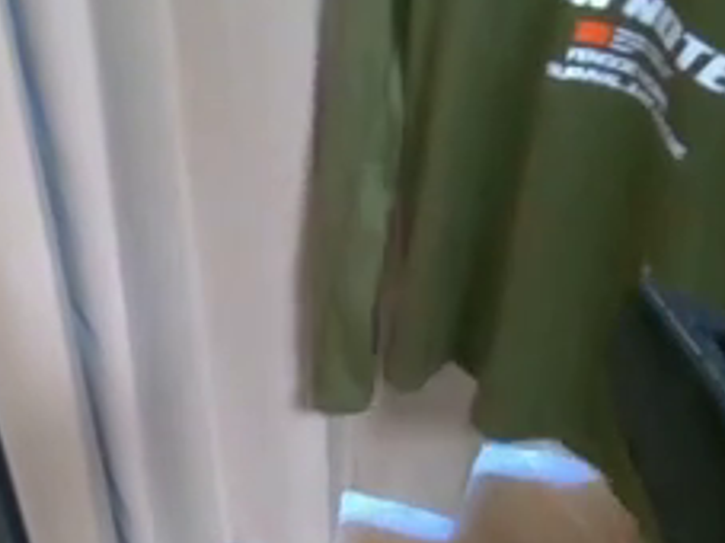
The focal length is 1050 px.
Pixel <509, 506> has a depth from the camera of 129.1 cm.
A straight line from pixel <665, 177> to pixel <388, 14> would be 17.5 cm long.
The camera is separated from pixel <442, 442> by 117.5 cm.
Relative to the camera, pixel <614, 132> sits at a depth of 58.7 cm.
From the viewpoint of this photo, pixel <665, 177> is 58.5 cm away.
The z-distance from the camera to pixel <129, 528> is 97.6 cm.
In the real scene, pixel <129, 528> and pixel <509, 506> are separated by 50.9 cm, point to point.
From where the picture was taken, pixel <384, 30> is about 62.5 cm away.
